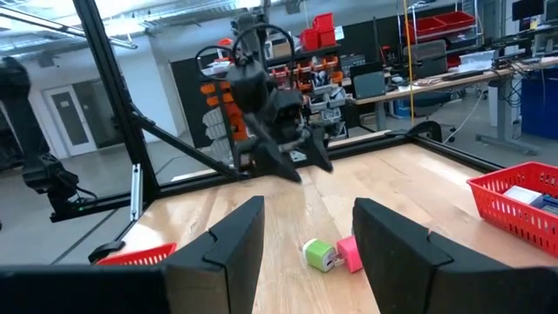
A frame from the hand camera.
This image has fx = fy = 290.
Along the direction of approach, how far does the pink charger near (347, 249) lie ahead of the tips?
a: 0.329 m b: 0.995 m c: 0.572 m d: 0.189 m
d
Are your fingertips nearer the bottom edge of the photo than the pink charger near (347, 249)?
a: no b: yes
a
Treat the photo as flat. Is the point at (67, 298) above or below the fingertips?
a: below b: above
a
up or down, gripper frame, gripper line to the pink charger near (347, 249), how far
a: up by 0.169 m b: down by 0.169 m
b
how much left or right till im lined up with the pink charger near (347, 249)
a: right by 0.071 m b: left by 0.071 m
a
